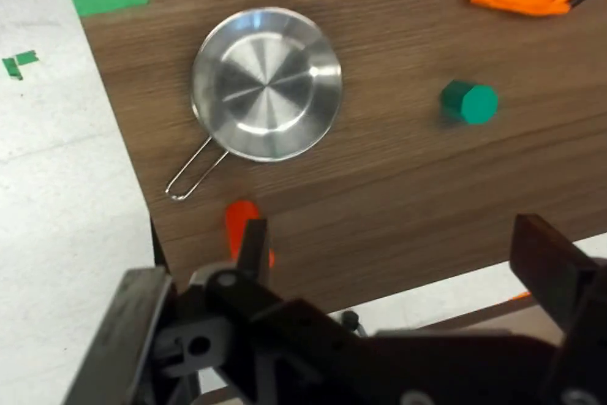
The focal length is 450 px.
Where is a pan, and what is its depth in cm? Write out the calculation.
Position in the image: (266, 68)
Opposite edges: (191, 96), (330, 127)
Apparent size = √((330 − 191)² + (127 − 96)²) = 142 px
True size ≈ 12.9 cm
Depth = focal length × true size ÷ apparent size = 450 × 12.9 ÷ 142 = 40.9 cm
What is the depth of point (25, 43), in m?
0.959
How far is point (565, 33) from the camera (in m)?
0.463
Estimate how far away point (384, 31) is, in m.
0.424
